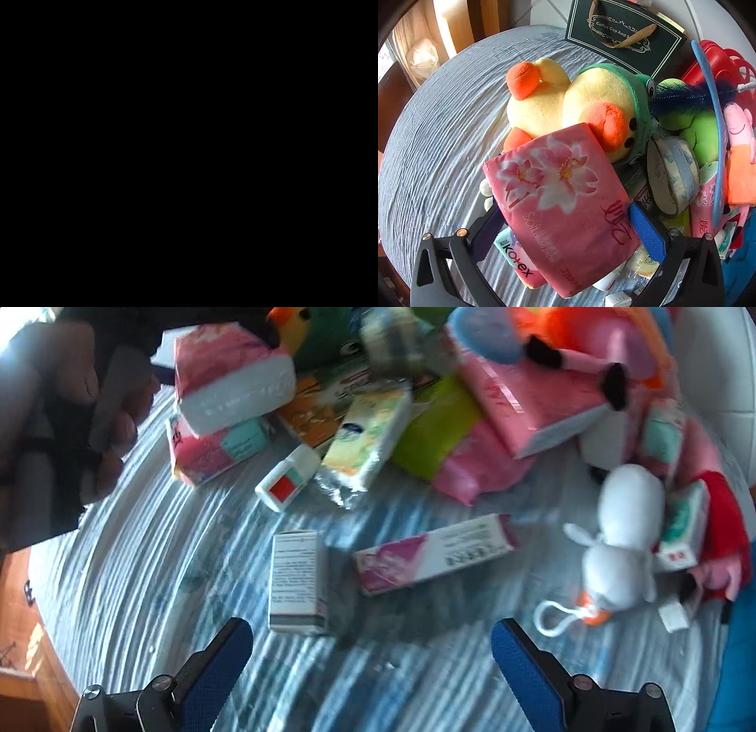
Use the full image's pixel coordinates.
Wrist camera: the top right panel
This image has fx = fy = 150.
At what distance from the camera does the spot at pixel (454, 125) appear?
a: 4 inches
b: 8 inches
b: 8 inches

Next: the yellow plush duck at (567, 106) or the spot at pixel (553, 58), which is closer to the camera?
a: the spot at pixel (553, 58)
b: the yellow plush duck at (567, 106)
b: the yellow plush duck at (567, 106)

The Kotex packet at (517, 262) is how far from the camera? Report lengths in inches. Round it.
4 inches

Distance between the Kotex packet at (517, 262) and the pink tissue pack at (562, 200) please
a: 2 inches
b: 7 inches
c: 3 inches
c: 3 inches

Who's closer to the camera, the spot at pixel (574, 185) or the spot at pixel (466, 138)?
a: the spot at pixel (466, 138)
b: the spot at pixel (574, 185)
b: the spot at pixel (574, 185)

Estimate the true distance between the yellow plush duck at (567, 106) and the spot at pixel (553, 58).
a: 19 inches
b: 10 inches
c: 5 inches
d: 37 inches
b: 10 inches

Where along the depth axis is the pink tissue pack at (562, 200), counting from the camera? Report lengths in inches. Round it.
4 inches

